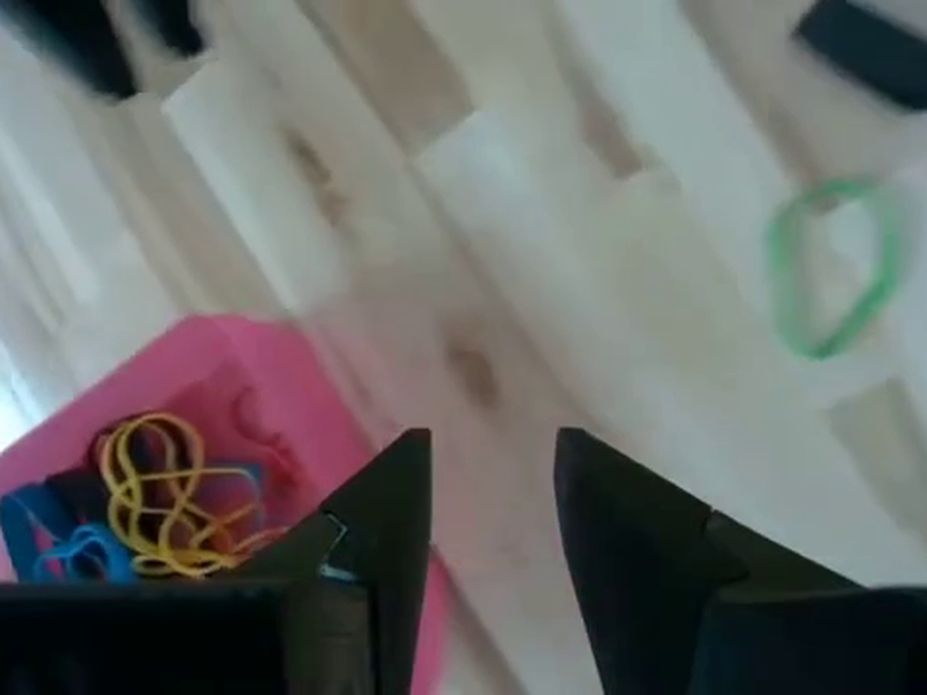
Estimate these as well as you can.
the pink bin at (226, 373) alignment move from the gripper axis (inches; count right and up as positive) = [-4.9, -2.5]
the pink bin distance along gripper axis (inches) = 7.9
